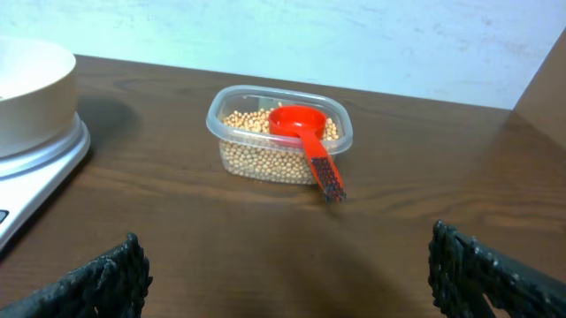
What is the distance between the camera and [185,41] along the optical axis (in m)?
0.531

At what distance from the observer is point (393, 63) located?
556 millimetres

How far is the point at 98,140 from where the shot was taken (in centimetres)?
35.6

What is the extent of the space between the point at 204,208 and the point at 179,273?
72 millimetres

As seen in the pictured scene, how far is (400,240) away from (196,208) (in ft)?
0.683

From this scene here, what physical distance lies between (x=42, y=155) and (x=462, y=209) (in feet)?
1.489

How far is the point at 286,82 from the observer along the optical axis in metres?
0.572

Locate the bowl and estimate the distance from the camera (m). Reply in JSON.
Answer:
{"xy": [26, 75], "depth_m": 0.324}

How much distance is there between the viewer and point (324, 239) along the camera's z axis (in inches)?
10.98

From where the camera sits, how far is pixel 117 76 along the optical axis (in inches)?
19.58

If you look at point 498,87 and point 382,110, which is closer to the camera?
point 382,110

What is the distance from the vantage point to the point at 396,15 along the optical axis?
50.5cm

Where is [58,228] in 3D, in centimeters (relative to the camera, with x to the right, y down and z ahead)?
(-19.6, 6.3, 25.2)

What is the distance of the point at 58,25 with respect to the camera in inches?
20.21

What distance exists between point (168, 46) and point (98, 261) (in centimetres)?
54.1

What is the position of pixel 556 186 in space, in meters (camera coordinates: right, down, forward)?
(0.394, 0.042, 0.406)

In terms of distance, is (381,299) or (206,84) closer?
(381,299)

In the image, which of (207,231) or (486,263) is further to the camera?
(207,231)
